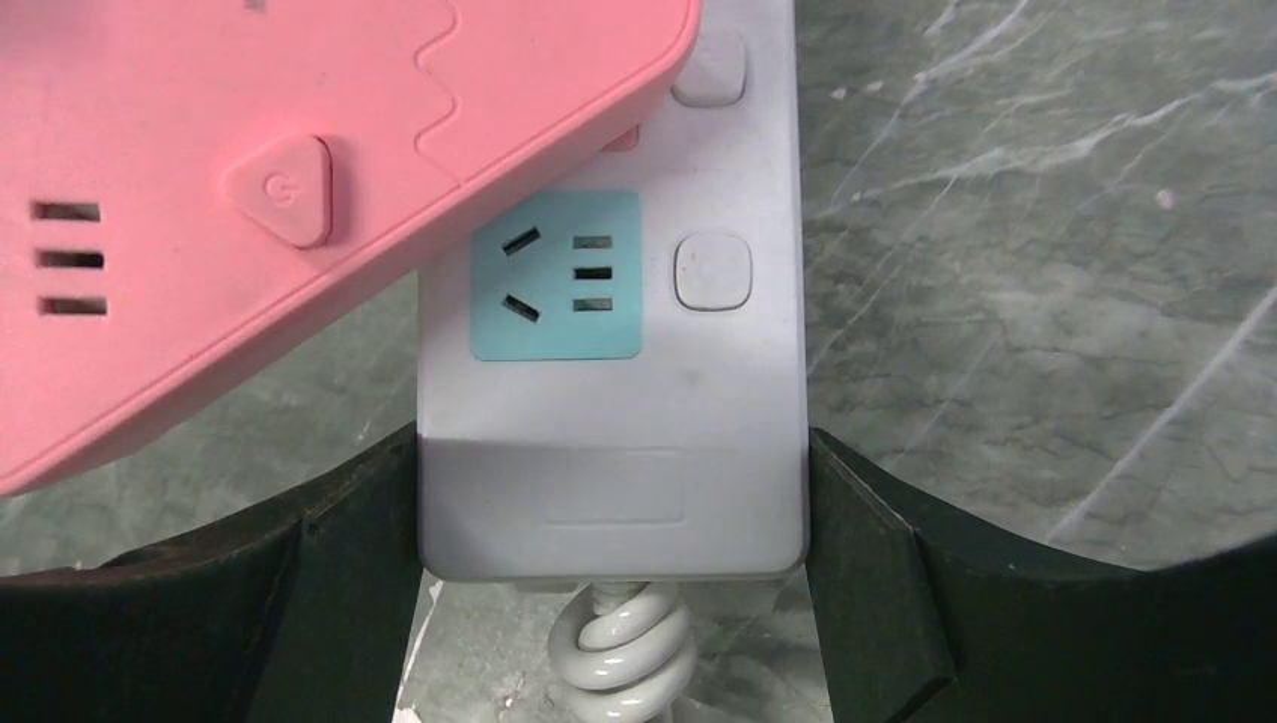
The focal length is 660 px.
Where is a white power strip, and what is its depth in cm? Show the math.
Location: (613, 390)
Edge pixels: (422, 293), (801, 289)
Apparent size = sqrt((801 - 422)^2 + (293 - 289)^2) = 379 px
Real size ≈ 7.3 cm
Distance from the camera = focal length * real size / apparent size = 660 * 7.3 / 379 = 12.7 cm
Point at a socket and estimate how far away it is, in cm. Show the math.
Location: (556, 255)
Edge pixels: (472, 275), (642, 275)
Apparent size = 642 - 472 = 170 px
Real size ≈ 3.2 cm
Distance from the camera = focal length * real size / apparent size = 660 * 3.2 / 170 = 12.4 cm
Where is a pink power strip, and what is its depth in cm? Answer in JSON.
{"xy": [259, 146], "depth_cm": 8.9}
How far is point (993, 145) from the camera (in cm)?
18.9
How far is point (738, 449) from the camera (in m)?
0.126
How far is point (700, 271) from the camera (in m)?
0.127
